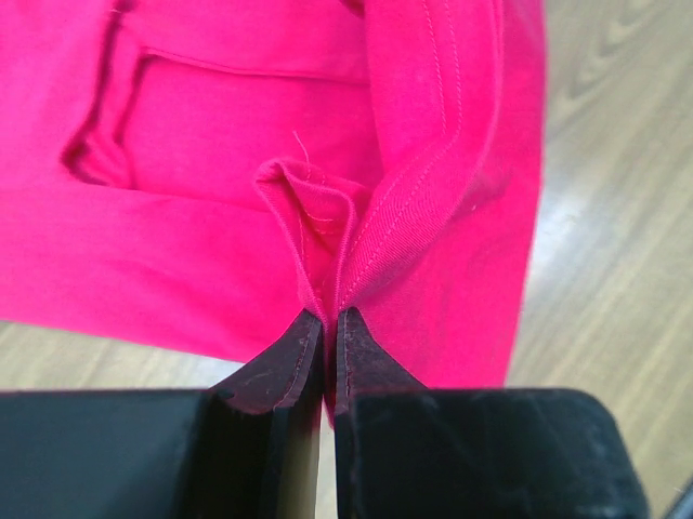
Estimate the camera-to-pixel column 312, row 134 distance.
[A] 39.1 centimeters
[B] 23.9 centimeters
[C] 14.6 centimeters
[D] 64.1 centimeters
B
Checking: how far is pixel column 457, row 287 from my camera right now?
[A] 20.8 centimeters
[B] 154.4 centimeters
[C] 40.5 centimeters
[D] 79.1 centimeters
A
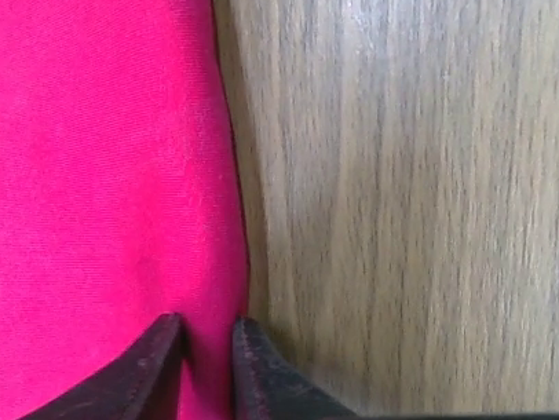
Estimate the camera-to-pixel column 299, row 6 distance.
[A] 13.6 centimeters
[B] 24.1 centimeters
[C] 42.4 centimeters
A
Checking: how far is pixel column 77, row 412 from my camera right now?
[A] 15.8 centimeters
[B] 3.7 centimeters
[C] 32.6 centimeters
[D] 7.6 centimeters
D
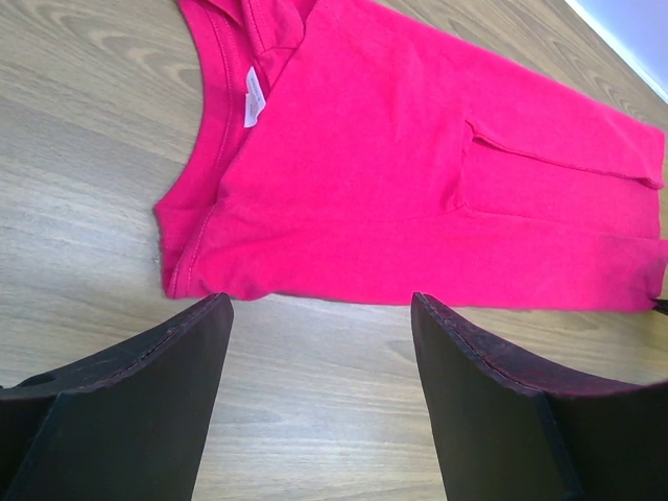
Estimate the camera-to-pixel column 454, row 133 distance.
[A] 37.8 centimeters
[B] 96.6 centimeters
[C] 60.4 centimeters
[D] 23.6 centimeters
A
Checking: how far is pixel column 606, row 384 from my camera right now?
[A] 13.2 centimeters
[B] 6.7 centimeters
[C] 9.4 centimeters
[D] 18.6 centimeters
B
